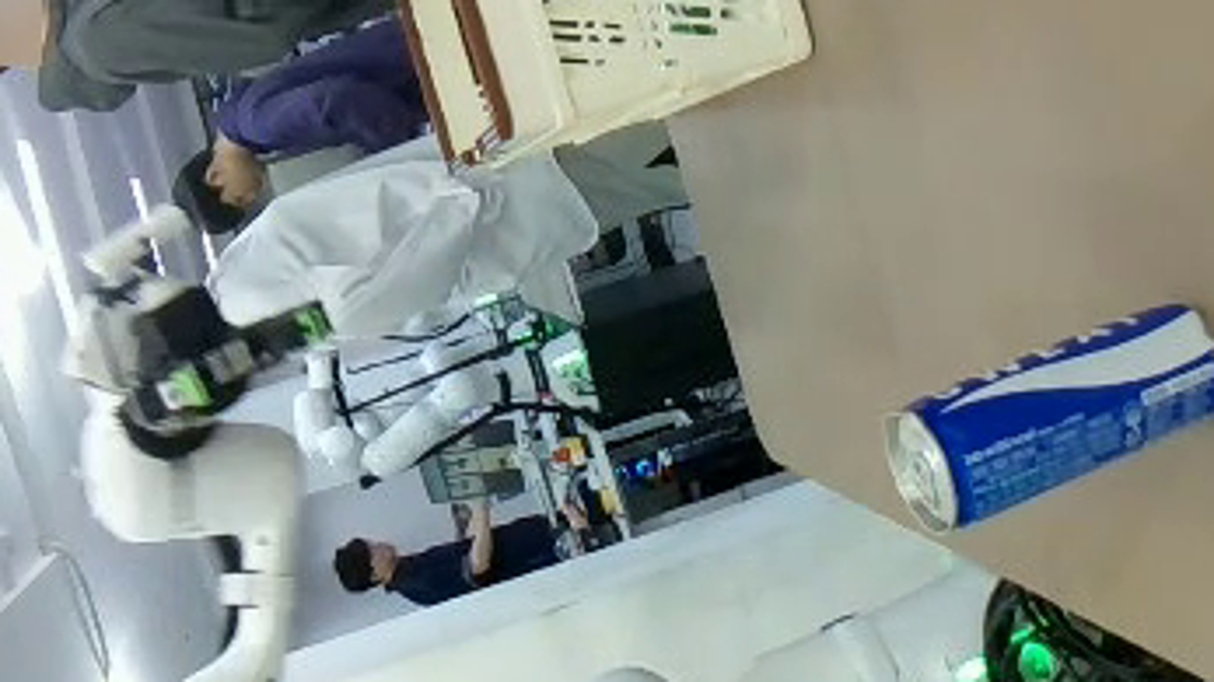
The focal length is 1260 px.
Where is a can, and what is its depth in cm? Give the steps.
Location: (1075, 407)
Edge pixels: (1031, 353), (1081, 473)
Size in pixels = sqrt((1081 - 1031)**2 + (473 - 353)**2) = 130 px
Real size ~ 5.0 cm
Distance = focal length * real size / size in pixels = 1260 * 5.0 / 130 = 48.5 cm
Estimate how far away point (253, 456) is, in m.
0.94
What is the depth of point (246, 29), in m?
1.74
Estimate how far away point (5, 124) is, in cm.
428.5
